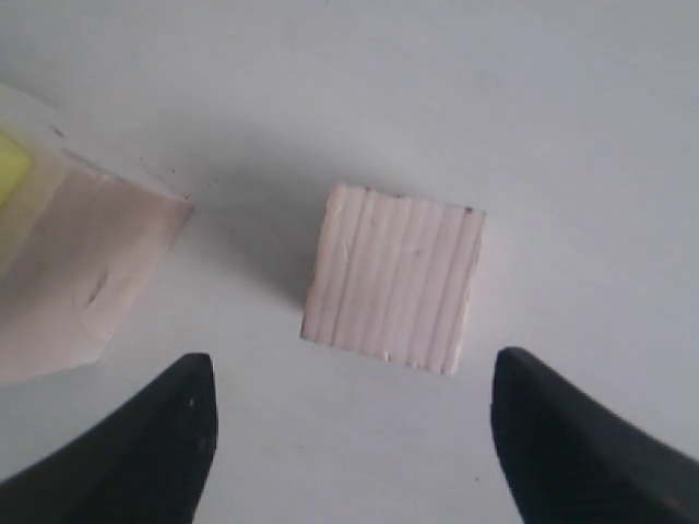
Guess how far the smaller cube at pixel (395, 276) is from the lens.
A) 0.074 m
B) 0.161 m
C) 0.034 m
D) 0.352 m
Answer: B
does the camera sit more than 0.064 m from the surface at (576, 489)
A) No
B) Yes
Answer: B
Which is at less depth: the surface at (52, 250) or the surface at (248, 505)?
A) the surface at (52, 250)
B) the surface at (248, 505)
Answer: A
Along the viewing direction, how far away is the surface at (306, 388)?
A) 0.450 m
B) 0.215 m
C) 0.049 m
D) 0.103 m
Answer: B
